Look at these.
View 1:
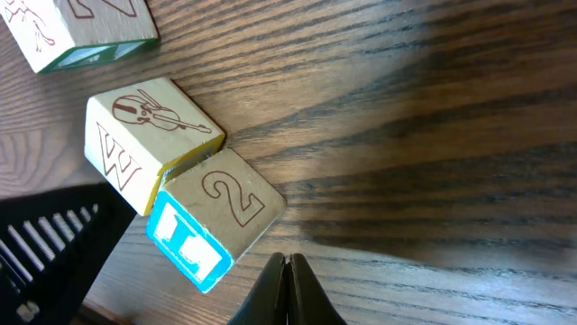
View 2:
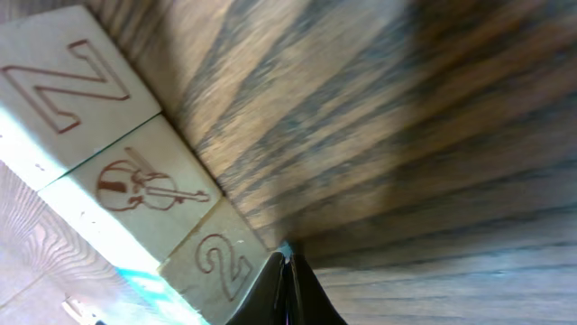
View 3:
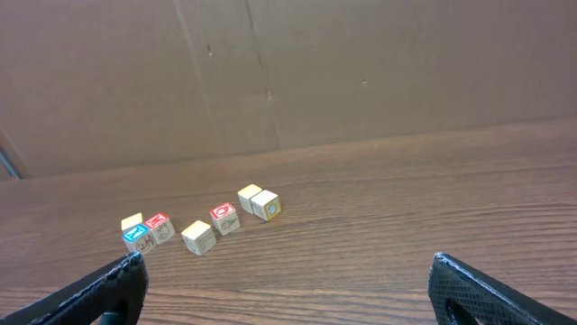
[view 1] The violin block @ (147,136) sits 8.6 centimetres from the camera.
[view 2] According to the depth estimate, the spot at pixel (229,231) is 9.3 centimetres from the camera.
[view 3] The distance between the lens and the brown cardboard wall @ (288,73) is 58.8 centimetres.
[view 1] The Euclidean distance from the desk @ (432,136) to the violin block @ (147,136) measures 7.8 centimetres.
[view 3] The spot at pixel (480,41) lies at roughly 50.6 centimetres from the camera.
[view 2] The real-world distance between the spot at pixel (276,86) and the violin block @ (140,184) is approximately 4.4 centimetres.
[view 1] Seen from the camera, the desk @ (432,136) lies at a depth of 7.1 centimetres.
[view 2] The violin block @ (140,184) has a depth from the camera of 7.5 centimetres.
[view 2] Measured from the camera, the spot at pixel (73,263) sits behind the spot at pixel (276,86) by 26.7 centimetres.
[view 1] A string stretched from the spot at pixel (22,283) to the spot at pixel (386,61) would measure 14.3 centimetres.
